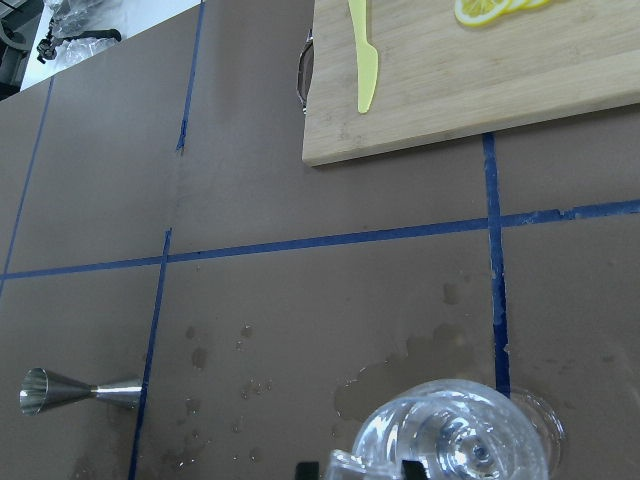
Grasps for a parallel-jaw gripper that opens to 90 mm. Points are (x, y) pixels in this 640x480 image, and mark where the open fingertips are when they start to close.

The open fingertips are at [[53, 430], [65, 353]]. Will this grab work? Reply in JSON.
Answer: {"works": true}

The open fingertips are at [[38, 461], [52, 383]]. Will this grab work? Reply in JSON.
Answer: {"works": false, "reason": "finger_hits_object"}

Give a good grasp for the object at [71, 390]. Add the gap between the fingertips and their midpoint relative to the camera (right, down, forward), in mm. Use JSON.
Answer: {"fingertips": [[54, 424], [65, 359]], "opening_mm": 66, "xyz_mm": [-275, 161, 486]}

